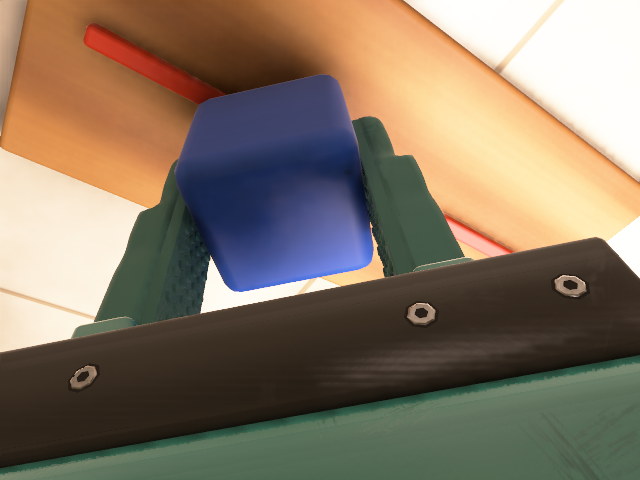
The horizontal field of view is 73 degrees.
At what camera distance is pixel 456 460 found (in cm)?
4.5

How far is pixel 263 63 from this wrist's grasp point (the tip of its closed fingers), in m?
0.04

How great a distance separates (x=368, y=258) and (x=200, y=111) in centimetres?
7.0

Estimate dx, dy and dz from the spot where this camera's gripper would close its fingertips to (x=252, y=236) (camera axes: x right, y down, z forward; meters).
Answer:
(-0.006, 0.026, -0.027)

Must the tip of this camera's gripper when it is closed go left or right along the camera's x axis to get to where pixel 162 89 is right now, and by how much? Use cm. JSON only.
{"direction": "left", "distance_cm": 4.7}

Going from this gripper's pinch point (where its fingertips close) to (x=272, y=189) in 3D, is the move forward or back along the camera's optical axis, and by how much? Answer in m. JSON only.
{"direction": "back", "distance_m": 0.036}

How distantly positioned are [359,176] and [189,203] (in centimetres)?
4.6

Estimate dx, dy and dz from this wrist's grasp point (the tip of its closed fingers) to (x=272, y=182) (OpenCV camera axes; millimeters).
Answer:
(1, 12, -38)

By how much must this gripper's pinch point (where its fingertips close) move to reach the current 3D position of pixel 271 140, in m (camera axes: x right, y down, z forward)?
(0.001, 0.002, -0.039)

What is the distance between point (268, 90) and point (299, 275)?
0.196 feet

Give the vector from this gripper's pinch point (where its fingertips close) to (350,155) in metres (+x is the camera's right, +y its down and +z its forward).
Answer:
(0.021, 0.006, -0.040)

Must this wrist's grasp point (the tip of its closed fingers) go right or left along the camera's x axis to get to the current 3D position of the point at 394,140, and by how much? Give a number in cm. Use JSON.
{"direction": "right", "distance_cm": 4.6}

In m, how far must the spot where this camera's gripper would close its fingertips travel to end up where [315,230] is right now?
0.04

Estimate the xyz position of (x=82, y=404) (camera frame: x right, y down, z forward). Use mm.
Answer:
(-33, 23, 60)

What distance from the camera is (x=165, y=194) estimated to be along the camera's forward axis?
128 millimetres

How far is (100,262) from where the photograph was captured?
9.12 inches

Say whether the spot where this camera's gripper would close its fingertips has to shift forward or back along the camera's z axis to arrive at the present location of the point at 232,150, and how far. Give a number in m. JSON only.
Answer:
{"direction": "back", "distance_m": 0.039}

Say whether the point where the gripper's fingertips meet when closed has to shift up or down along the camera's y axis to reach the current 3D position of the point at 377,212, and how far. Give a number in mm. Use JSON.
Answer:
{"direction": "down", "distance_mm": 21}

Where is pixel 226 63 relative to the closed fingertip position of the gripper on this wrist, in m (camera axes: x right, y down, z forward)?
(-0.021, -0.038, 0.010)

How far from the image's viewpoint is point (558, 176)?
0.20 metres
